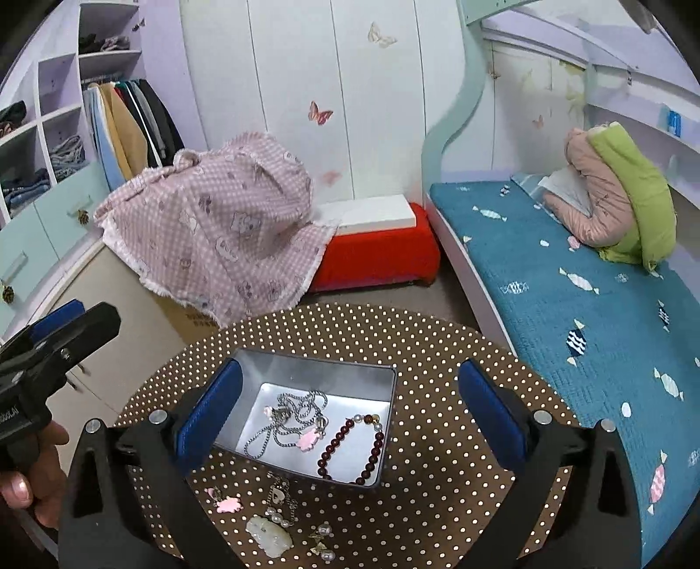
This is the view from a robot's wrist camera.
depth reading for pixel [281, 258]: 1115 mm
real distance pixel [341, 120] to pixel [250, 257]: 807 mm
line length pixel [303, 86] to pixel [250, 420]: 1344 mm
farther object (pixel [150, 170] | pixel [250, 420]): Pixel [150, 170]
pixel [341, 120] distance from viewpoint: 1142 mm
